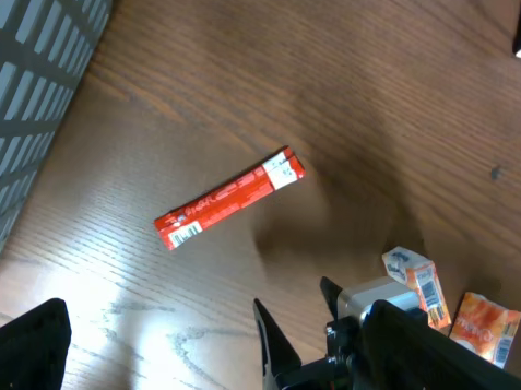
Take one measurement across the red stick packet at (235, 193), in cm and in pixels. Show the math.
Physical span ≈ 15.8 cm
Endpoints: (160, 236), (297, 159)
Apparent span = √((297 − 160)² + (236 − 159)²) = 157 px
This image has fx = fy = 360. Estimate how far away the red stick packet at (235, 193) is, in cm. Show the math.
Distance = focal length × physical span ÷ apparent span = 360 × 15.8 ÷ 157 = 36.2 cm
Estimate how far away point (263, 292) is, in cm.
38.4
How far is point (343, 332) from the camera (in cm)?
20.6
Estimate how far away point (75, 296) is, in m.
0.36
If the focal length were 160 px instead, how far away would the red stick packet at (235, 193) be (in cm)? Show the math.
Distance = focal length × physical span ÷ apparent span = 160 × 15.8 ÷ 157 = 16.1 cm
